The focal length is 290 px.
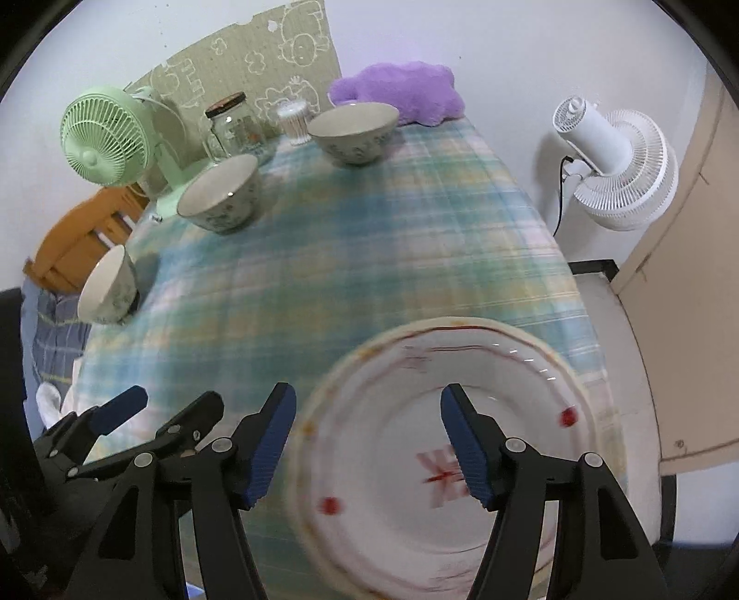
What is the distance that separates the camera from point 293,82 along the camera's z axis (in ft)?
1.28

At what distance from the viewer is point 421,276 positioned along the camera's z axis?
0.858 feet

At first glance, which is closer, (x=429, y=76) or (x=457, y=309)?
(x=457, y=309)

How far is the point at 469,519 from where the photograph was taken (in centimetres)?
14.0

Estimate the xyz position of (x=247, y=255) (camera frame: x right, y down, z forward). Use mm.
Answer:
(-145, -74, 318)

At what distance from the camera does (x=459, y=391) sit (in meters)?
0.10

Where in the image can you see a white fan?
(614, 161)

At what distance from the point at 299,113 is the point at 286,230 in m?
0.25

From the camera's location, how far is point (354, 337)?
0.24 metres

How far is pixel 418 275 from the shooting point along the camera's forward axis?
26.3 centimetres

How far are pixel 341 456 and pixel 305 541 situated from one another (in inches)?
2.60

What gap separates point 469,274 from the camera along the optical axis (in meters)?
0.25

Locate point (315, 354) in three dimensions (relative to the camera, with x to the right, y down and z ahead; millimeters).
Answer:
(-45, 33, 242)

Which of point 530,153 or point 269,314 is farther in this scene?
point 530,153

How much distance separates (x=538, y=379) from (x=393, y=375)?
0.09 meters

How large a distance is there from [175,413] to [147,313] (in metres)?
0.17

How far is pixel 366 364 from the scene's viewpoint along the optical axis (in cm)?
17.5

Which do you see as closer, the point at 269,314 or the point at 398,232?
the point at 269,314
